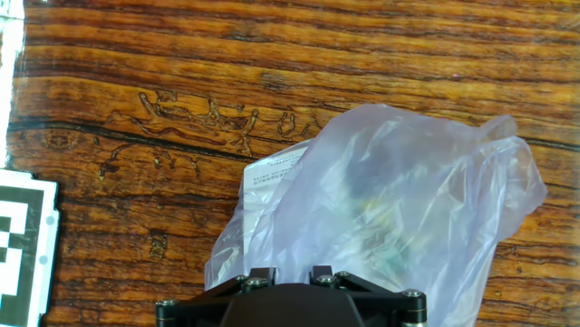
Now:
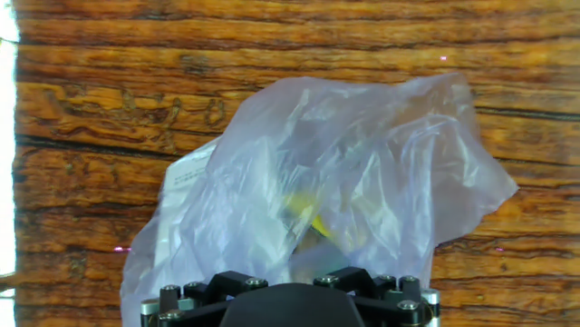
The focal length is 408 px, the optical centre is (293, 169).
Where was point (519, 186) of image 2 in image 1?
[542, 203]
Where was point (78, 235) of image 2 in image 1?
[161, 221]
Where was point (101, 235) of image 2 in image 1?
[182, 222]
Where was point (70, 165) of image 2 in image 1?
[158, 160]
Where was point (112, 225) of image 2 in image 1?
[192, 214]
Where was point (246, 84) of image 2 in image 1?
[315, 102]
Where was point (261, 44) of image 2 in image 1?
[331, 68]
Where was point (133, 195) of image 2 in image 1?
[212, 189]
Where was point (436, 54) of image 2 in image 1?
[479, 88]
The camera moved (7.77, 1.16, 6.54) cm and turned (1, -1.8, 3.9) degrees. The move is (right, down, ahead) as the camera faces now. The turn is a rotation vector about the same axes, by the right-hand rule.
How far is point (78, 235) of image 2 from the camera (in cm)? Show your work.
Same point in image 1: (161, 221)
Lens distortion: small
Corrected for the turn = (161, 221) rotated by (-1, 1.8, -3.9) degrees = (179, 236)
Disparity in x = 179 − 78 = 101 px
Pixels from centre = 179 − 293 = -114 px
Depth = (focal length × move right − pixels from centre × move ahead) / disparity = (408 × 7.77 − (-114) × 6.54) / 101 = (3170.16 − (-745.56)) / 101 = 3915.72 / 101 = 38.8 cm
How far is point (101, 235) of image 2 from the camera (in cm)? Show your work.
Same point in image 1: (182, 222)
Lens distortion: small
Corrected for the turn = (182, 222) rotated by (-1, 1.8, -3.9) degrees = (199, 236)
Disparity in x = 199 − 101 = 98 px
Pixels from centre = 199 − 293 = -94 px
Depth = (focal length × move right − pixels from centre × move ahead) / disparity = (408 × 7.77 − (-94) × 6.54) / 98 = (3170.16 − (-614.76)) / 98 = 3784.92 / 98 = 38.6 cm
